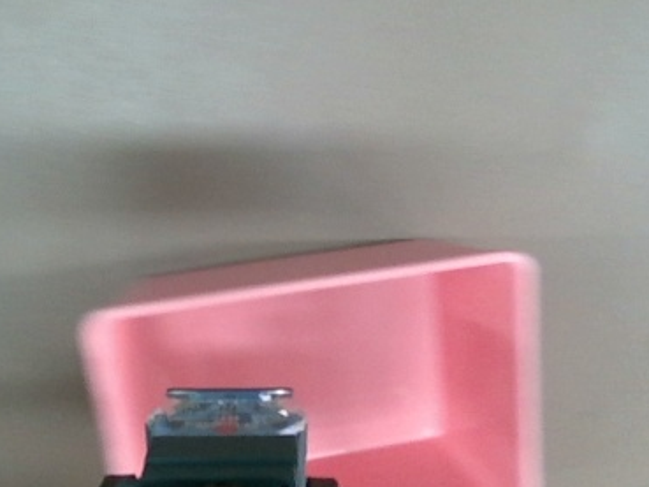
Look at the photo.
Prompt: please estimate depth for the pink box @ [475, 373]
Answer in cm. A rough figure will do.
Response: 28 cm

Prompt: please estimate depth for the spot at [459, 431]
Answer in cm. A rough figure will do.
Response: 30 cm

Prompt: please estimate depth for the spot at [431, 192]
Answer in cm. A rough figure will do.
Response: 30 cm

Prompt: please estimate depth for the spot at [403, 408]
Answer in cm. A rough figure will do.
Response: 31 cm

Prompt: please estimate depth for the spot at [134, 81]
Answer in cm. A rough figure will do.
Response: 26 cm

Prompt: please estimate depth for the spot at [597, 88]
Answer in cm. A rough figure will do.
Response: 30 cm

